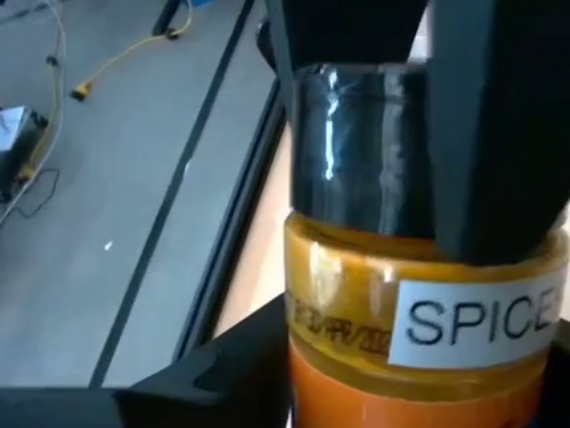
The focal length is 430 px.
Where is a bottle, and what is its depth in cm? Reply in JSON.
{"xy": [423, 330], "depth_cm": 5.6}
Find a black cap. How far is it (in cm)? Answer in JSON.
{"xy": [360, 161], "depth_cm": 5.8}
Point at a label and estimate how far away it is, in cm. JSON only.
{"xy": [469, 324], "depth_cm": 5.6}
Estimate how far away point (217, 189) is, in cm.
200.3
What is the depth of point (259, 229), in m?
0.426
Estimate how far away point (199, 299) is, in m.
0.402
